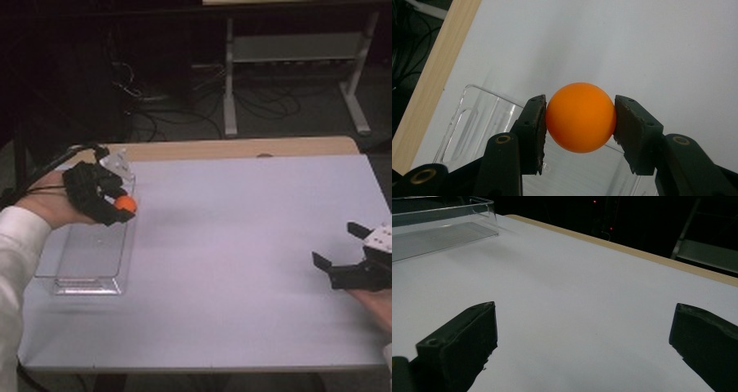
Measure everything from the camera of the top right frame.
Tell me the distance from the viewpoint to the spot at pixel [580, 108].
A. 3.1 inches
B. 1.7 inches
A
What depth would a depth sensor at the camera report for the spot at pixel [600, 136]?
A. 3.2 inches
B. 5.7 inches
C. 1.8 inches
A
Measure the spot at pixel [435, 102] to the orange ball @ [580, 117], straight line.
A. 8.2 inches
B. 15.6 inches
B
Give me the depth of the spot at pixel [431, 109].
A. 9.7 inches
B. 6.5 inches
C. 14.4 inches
C
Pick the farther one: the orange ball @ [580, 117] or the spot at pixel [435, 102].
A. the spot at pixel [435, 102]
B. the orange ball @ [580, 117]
A
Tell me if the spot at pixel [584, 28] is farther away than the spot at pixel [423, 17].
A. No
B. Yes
A
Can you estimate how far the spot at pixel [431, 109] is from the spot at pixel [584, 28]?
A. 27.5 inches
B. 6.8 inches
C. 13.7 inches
C
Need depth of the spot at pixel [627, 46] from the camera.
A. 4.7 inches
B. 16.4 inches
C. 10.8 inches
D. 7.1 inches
C
